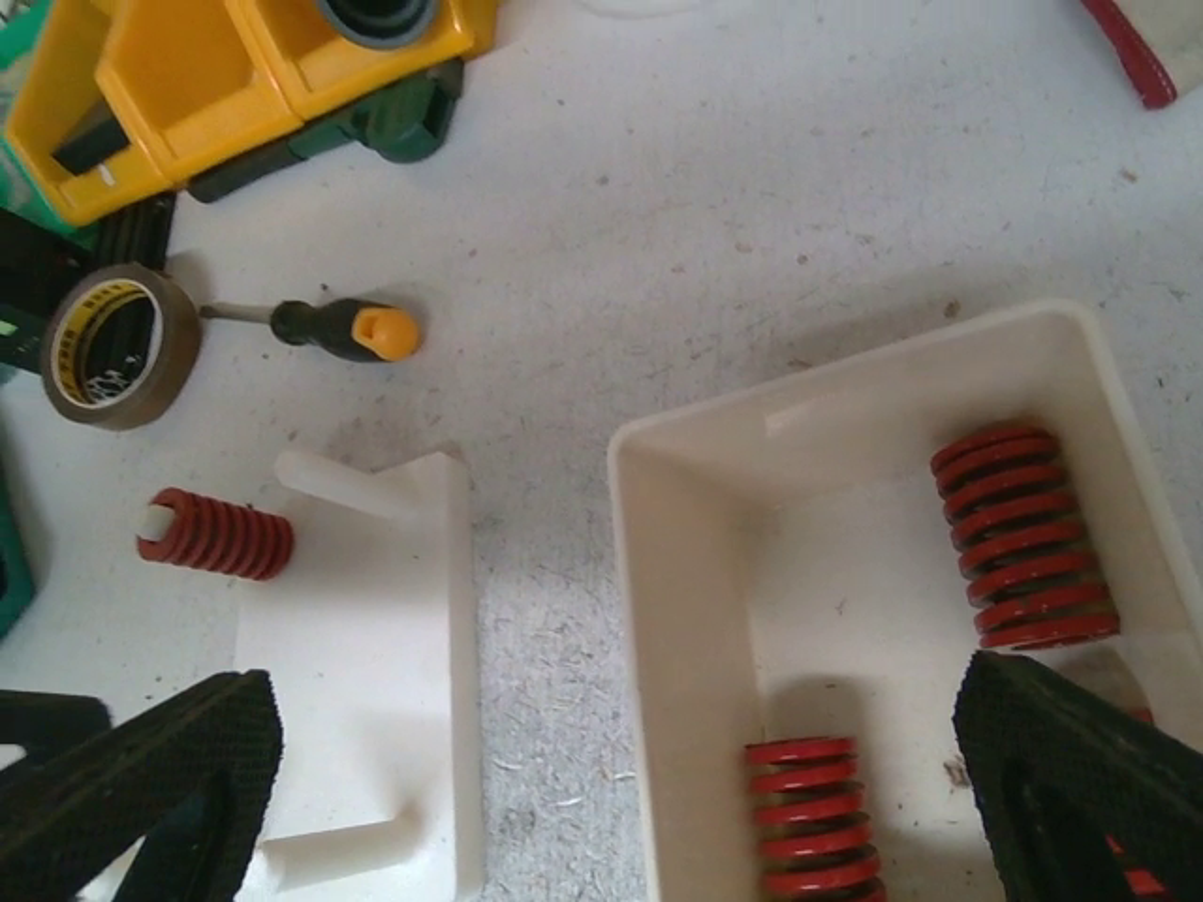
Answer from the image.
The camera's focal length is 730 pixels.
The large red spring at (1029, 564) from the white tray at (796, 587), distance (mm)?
68 mm
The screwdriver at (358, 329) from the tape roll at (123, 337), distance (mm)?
226 mm
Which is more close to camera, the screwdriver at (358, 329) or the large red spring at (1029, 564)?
the large red spring
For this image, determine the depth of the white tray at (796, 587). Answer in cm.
21.9 cm
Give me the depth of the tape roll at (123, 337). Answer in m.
0.442 m
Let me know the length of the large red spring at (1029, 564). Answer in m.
0.052 m
